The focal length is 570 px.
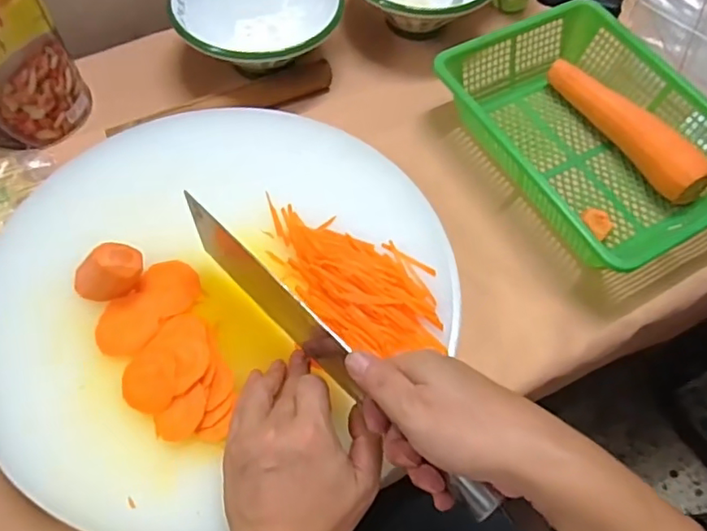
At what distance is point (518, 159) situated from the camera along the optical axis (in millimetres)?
551

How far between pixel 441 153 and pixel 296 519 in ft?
1.405

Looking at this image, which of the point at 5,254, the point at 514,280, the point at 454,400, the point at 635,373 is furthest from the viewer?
the point at 635,373

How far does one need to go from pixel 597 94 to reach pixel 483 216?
19.8 centimetres

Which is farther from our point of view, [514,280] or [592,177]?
[592,177]

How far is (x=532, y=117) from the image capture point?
0.675 meters

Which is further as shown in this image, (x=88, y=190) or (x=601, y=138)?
(x=601, y=138)

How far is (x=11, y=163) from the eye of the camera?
1.956ft

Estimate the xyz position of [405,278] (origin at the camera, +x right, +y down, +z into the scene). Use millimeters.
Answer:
(45, 12, 493)

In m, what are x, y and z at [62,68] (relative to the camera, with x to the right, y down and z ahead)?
(-0.299, -0.201, 0.606)

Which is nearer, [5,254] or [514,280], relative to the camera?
[5,254]

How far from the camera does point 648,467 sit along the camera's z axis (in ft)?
3.957

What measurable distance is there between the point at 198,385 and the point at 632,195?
485 millimetres

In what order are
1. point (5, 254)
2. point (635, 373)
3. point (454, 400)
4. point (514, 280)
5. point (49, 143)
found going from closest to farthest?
point (454, 400) → point (5, 254) → point (514, 280) → point (49, 143) → point (635, 373)

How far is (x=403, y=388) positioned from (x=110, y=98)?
52.5 cm

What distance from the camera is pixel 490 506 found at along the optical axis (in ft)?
1.093

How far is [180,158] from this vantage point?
1.837 feet

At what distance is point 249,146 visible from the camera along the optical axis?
0.571m

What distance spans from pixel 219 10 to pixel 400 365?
51.3 cm

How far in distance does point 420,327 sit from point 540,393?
0.501 feet

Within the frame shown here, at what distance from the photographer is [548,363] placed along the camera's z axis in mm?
529

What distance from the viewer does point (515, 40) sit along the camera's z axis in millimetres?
653

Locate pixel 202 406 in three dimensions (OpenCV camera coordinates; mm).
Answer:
(-115, 108, 434)
